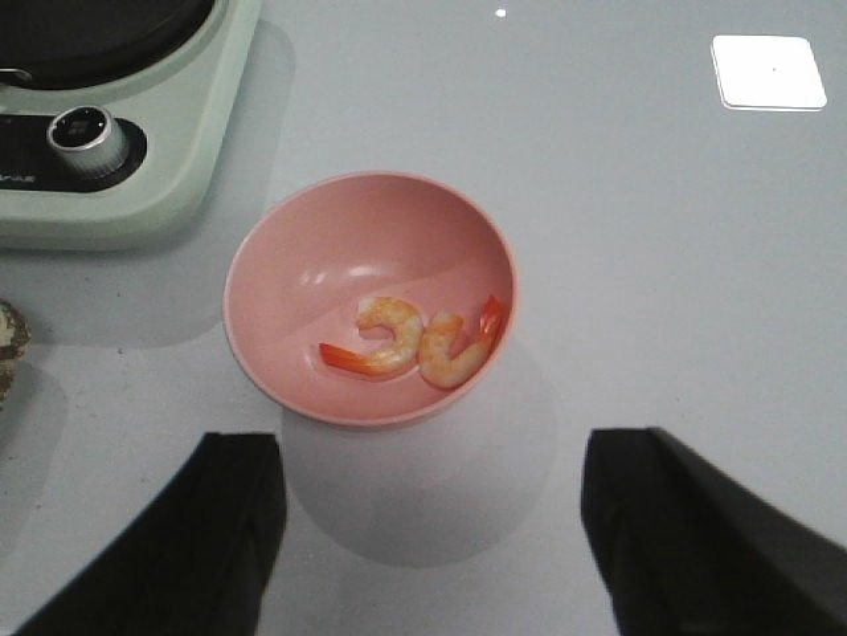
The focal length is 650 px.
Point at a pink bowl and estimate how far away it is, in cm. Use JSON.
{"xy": [363, 235], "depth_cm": 34.5}
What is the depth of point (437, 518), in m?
0.30
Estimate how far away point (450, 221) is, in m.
0.33
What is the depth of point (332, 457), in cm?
32.0
